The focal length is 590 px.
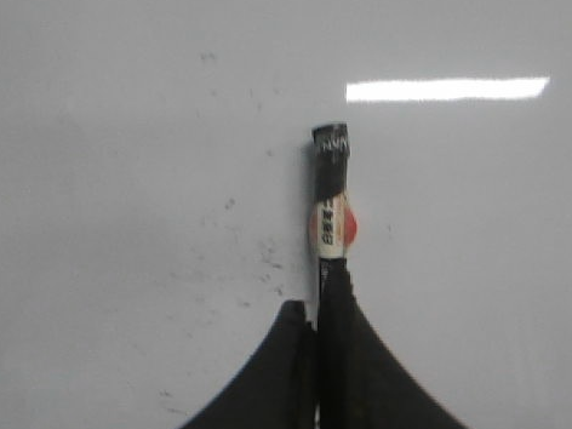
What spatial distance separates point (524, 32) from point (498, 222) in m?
0.117

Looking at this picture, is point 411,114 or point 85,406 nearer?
point 411,114

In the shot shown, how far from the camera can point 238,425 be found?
0.247 ft

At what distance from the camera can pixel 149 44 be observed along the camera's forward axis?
0.359m

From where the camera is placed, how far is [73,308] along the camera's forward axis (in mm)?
389

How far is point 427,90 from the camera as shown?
35.8 cm

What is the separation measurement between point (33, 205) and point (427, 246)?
0.246 m

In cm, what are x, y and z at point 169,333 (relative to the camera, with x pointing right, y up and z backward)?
(-7.5, -7.7, -39.0)

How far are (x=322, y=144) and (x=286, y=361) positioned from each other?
25.3 centimetres

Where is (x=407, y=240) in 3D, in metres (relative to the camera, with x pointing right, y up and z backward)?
(0.078, -0.017, -0.375)

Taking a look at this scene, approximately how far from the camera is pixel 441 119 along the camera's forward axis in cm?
36.1

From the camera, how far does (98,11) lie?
0.356 meters

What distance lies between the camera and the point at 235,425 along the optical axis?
75 millimetres

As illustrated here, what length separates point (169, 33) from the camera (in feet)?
1.172

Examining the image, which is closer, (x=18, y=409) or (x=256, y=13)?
(x=256, y=13)

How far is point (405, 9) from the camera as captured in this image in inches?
13.78

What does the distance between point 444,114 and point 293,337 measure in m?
0.284

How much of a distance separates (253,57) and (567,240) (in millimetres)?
228

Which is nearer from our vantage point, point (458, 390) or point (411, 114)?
point (411, 114)

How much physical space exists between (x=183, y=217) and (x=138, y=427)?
144 millimetres

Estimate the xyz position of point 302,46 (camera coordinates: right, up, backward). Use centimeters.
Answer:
(1.0, 10.1, -35.6)
